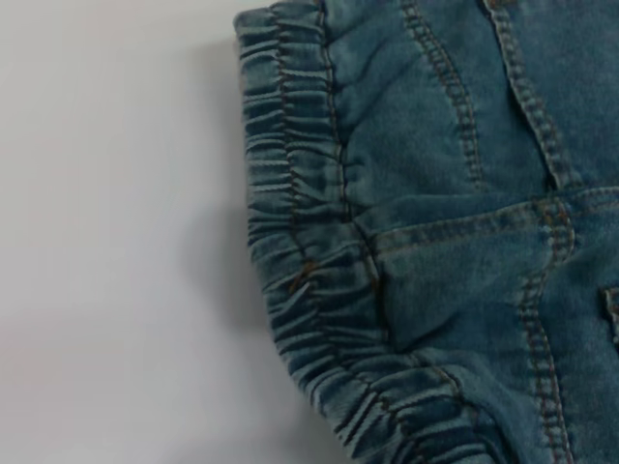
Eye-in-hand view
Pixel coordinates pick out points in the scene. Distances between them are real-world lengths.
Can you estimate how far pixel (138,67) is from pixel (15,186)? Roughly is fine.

About 0.08 metres.

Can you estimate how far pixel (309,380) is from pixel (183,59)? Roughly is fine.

About 0.17 metres.

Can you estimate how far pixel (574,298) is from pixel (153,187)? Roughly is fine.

About 0.19 metres.

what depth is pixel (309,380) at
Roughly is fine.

About 0.24 metres.

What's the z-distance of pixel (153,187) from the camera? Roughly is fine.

About 0.27 metres.

